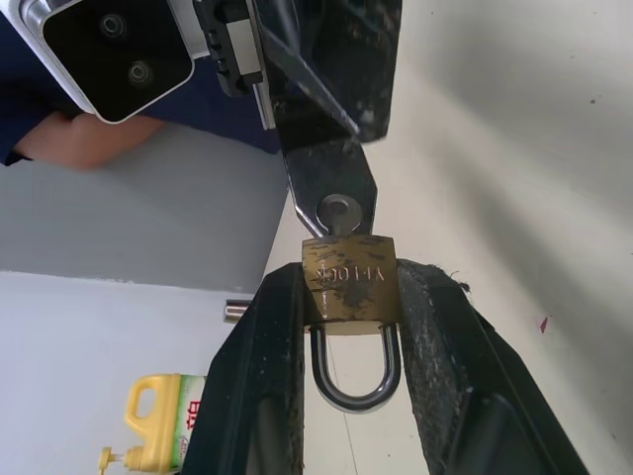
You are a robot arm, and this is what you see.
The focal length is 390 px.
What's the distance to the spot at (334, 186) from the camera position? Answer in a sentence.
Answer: That's 12.2cm.
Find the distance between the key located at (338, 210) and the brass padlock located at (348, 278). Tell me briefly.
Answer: Looks like 3.3cm.
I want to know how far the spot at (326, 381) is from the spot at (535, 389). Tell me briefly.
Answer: About 4.7cm apart.
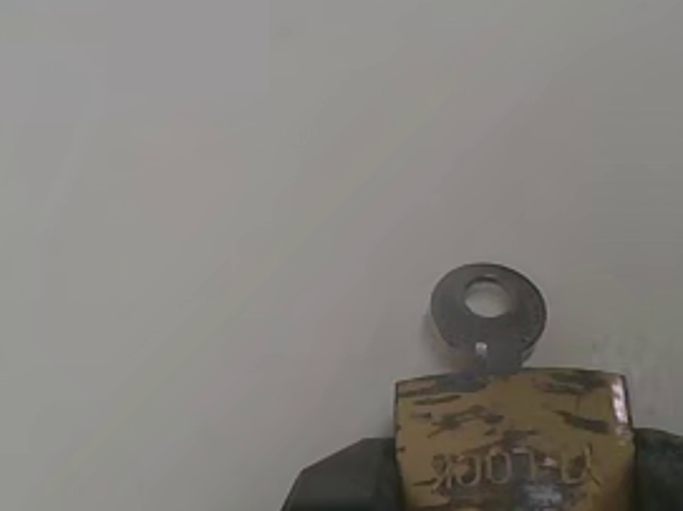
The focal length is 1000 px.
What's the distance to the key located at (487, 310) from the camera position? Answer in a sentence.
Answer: That's 11.2cm.
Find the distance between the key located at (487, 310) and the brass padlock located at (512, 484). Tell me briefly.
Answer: Looks like 2.9cm.
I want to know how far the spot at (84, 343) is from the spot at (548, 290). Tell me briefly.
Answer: About 5.4cm apart.
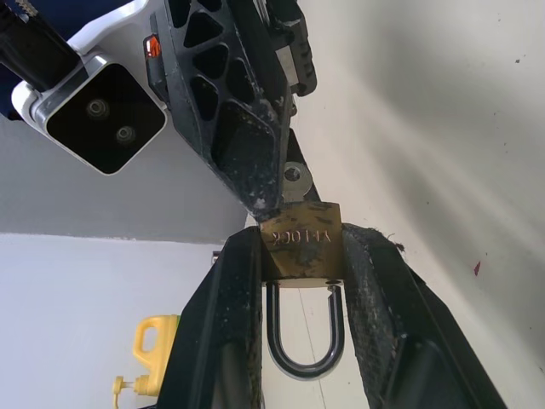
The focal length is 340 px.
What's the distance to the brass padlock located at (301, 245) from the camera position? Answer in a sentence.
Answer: That's 9.0cm.
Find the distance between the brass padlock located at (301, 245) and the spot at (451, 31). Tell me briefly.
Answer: Looks like 16.0cm.
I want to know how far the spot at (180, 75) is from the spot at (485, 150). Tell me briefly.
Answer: About 13.8cm apart.
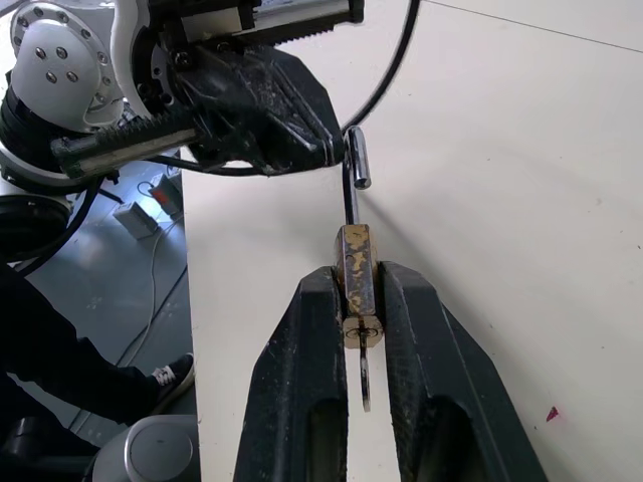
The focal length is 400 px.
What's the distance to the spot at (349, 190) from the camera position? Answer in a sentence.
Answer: That's 10.9cm.
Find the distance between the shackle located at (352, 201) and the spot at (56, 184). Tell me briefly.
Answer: Looks like 22.1cm.
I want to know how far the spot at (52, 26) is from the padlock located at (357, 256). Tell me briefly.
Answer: About 19.0cm apart.
